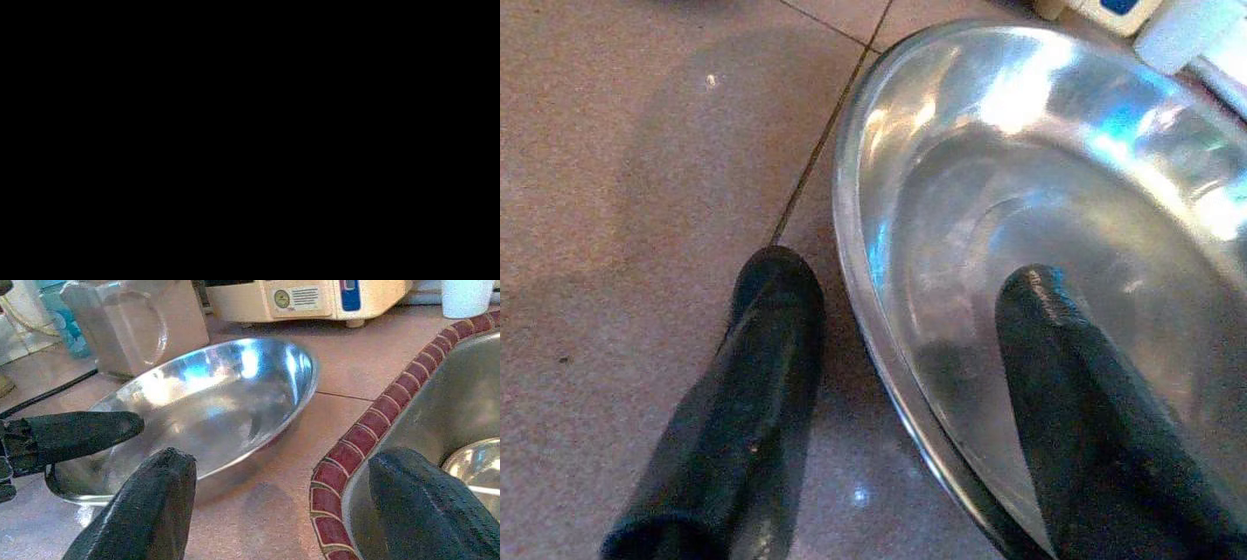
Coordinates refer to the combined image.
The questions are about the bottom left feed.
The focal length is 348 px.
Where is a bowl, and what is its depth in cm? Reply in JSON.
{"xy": [212, 401], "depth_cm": 28.6}
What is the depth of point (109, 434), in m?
0.23
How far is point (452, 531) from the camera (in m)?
0.06
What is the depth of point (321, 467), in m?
0.20
